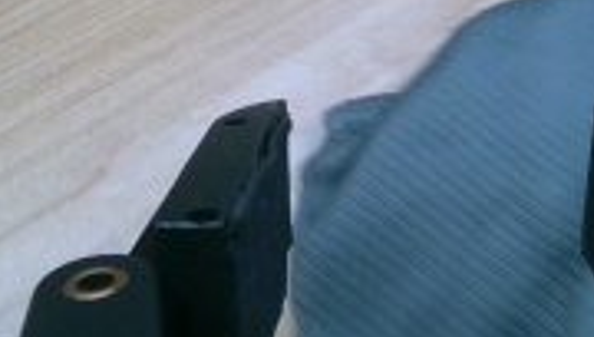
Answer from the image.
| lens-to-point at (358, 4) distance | 191mm |
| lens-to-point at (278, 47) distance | 184mm |
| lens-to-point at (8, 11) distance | 188mm |
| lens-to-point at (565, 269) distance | 142mm |
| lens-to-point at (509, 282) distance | 142mm |
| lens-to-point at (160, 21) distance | 187mm |
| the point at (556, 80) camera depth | 167mm |
